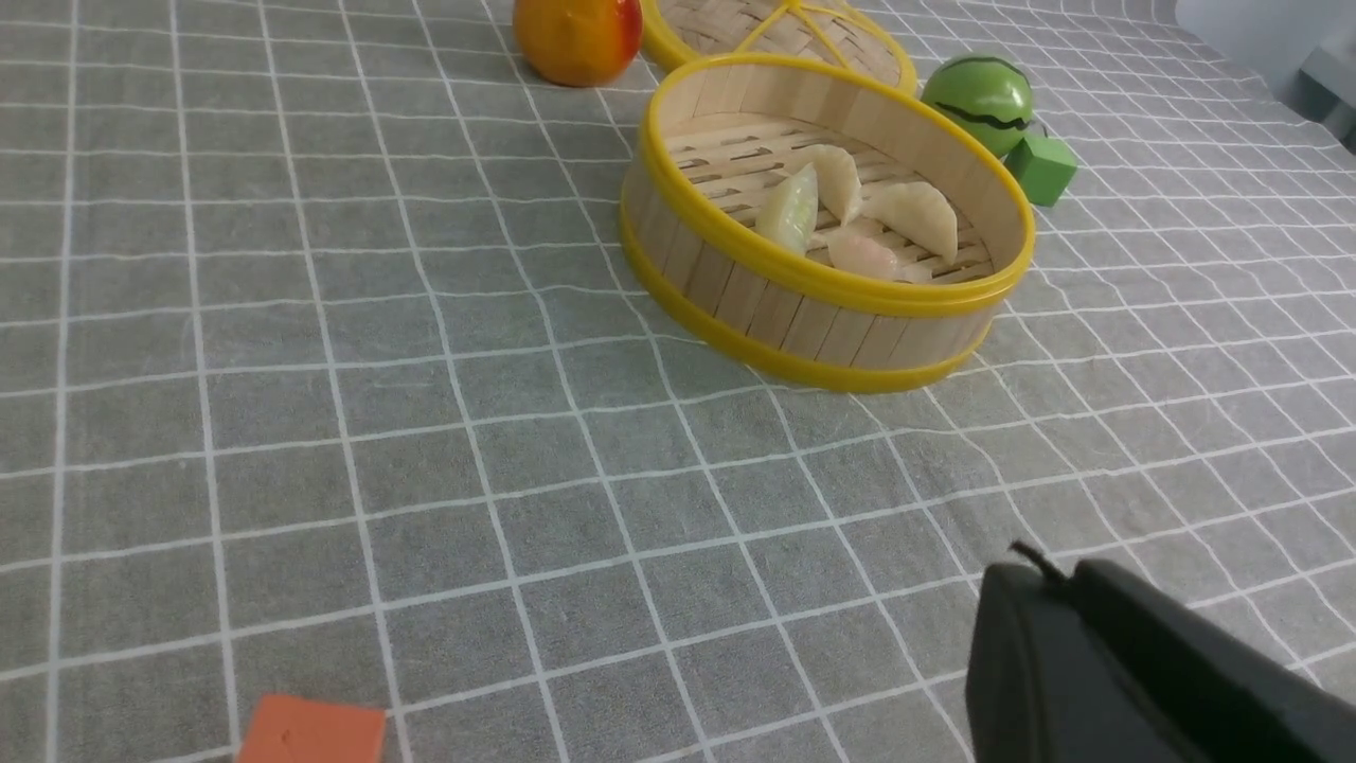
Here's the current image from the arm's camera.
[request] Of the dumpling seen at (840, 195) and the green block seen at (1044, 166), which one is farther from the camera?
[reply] The green block
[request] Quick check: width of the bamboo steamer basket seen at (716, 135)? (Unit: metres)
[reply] About 0.204 metres
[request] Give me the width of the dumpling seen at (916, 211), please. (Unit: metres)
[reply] About 0.031 metres
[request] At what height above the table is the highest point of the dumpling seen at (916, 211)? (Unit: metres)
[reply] About 0.069 metres
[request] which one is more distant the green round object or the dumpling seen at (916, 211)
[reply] The green round object
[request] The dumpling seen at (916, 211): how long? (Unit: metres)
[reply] About 0.050 metres
